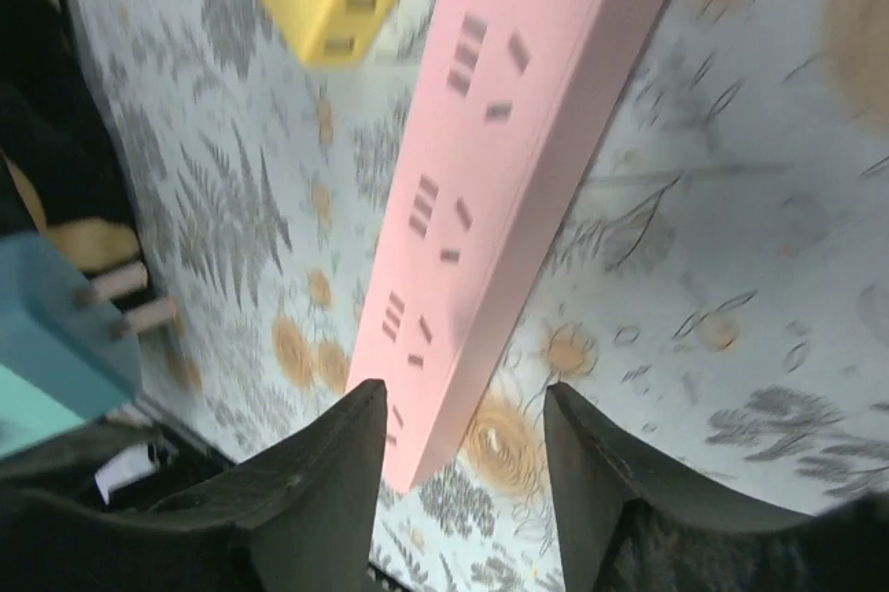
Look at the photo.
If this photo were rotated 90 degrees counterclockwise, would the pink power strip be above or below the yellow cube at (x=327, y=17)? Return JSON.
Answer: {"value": "above"}
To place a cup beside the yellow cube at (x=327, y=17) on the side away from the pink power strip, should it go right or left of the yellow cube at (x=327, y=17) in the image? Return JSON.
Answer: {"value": "left"}
